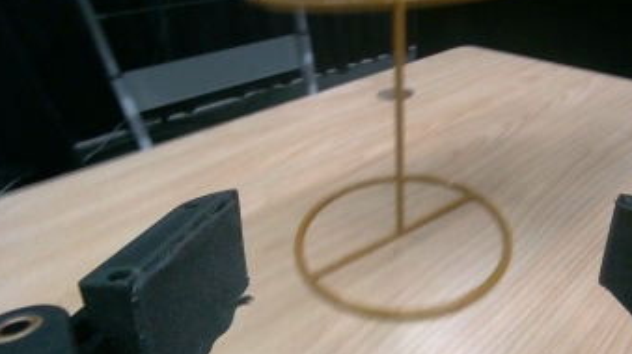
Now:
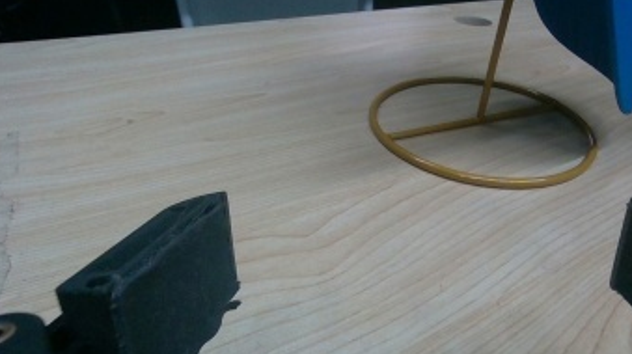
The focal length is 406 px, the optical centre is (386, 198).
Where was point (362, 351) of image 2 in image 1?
out of view
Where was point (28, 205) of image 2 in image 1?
out of view
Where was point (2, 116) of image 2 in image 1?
out of view
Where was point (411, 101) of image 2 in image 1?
[335, 218]
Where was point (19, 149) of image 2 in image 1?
out of view
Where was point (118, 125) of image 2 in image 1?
hidden
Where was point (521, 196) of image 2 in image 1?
[440, 324]
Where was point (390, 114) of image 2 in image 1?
[316, 241]
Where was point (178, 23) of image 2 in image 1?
[119, 107]
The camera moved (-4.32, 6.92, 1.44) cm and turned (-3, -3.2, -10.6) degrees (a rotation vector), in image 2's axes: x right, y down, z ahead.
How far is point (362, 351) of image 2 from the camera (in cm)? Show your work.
Match in image 1: out of view, so can't triangulate
Estimated depth ≈ 14.6 cm
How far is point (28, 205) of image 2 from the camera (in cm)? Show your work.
Match in image 1: out of view, so can't triangulate
Estimated depth ≈ 19.6 cm
